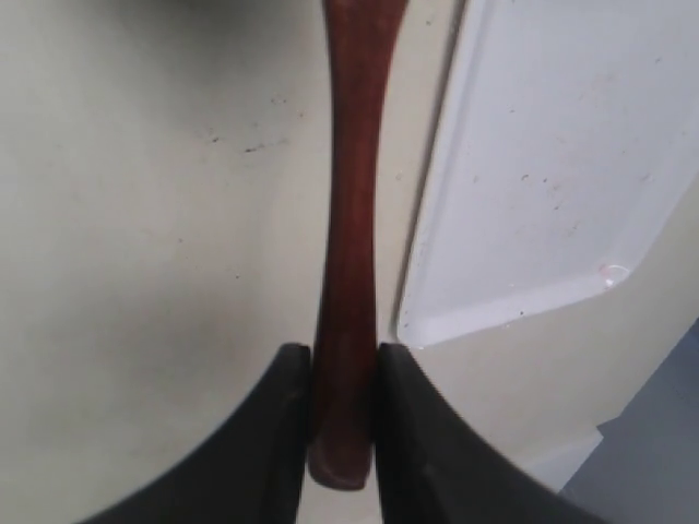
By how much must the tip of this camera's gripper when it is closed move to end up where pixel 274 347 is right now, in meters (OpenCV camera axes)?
(-0.041, 0.029, 0.182)

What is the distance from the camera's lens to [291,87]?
0.199 metres

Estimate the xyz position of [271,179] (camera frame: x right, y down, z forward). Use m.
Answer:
(-0.032, -0.025, 0.223)

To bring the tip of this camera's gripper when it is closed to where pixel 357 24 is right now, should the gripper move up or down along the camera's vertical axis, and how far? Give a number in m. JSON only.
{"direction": "up", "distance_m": 0.068}

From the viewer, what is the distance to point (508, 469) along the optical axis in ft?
0.236

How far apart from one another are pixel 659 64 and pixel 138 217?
250mm

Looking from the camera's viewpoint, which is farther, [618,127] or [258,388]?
[618,127]

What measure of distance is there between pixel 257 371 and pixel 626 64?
9.79 inches

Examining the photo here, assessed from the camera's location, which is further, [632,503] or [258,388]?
[632,503]

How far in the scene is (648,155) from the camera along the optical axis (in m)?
0.312

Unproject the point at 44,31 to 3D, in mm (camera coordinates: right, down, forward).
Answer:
(-88, -60, 157)

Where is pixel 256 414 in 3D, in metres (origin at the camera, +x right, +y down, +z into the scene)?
(-0.015, 0.028, 0.085)

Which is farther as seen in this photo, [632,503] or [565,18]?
[632,503]

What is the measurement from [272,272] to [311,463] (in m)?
0.155

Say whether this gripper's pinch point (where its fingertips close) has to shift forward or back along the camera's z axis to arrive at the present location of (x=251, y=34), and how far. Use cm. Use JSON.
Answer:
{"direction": "forward", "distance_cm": 6.0}

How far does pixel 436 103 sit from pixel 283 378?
0.163m

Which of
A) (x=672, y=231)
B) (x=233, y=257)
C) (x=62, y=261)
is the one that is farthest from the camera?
(x=672, y=231)

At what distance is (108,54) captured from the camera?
0.168m

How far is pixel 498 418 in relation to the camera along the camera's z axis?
1.690 feet

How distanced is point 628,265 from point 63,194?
360 mm

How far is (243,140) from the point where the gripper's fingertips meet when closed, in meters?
0.117

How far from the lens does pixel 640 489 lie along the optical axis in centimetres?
83.7

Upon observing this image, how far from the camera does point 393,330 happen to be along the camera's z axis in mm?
337

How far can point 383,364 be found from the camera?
10.5cm

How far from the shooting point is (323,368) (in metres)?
0.107

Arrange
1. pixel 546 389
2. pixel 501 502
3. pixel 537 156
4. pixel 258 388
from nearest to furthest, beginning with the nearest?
pixel 501 502 → pixel 258 388 → pixel 537 156 → pixel 546 389

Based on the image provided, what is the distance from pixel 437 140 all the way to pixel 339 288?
149 millimetres
